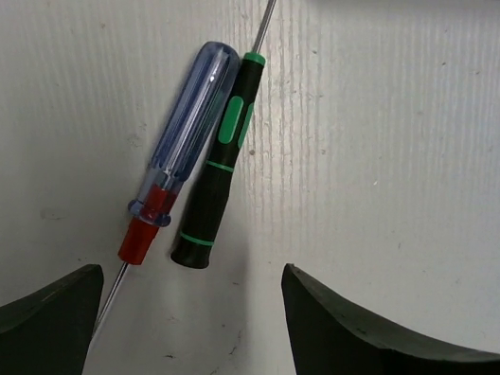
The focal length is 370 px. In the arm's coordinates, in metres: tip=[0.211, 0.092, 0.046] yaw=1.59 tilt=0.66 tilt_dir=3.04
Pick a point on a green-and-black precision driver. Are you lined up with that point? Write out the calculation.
Green-and-black precision driver: at (209, 194)
Going straight down, the gripper lands at: (189, 257)
Offset right in the image ~ 0.010 m
Offset up in the image ~ 0.029 m
Image right, in the arm's axes = (cos(yaw), sin(yaw)) = (cos(1.59), sin(1.59)) = (-0.019, 1.000)
Image up, in the arm's axes = (-sin(yaw), cos(yaw)) = (-1.000, -0.019)
Move = offset right * image right + offset up * image up = 0.010 * (-0.019, 1.000) + 0.029 * (-1.000, -0.019) = (-0.029, 0.009) m
Goal = tip + move = (0.211, 0.092) + (-0.029, 0.009) = (0.182, 0.101) m
Length of the move = sqrt((-0.029)**2 + 0.009**2) = 0.030 m
Lined up (within 0.02 m)? 0.030 >= 0.02, so no
